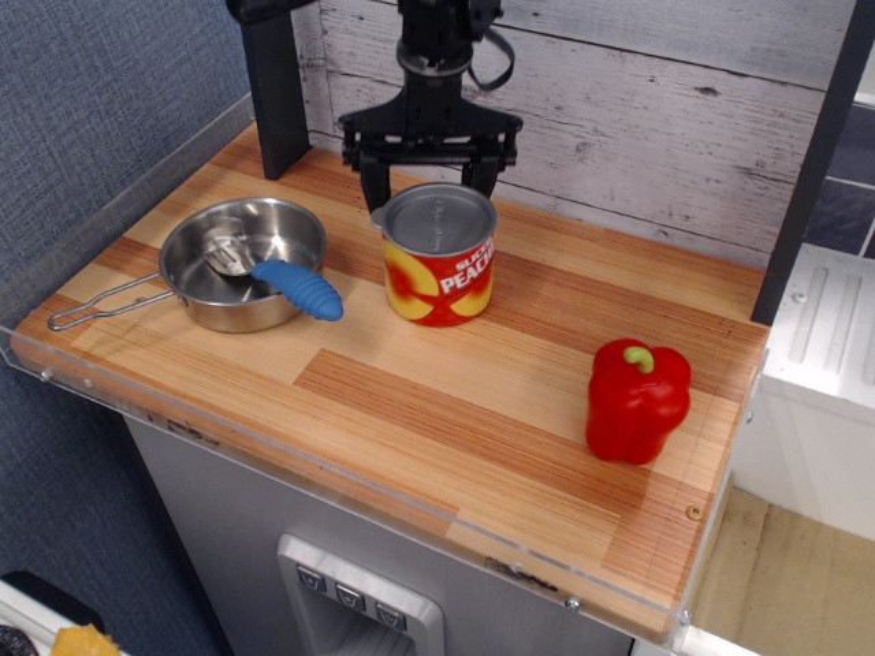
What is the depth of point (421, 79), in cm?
42.1
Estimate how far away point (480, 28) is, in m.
0.413
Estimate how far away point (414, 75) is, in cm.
42.1
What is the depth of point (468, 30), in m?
0.407
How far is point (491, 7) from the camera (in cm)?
41.6
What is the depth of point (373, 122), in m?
0.462
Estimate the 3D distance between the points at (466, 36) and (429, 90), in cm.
3.5
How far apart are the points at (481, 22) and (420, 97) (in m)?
0.051
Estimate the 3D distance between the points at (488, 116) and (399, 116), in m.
0.050
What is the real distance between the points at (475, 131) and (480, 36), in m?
0.058
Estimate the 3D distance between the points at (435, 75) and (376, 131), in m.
0.056
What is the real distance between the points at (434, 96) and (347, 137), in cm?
5.9
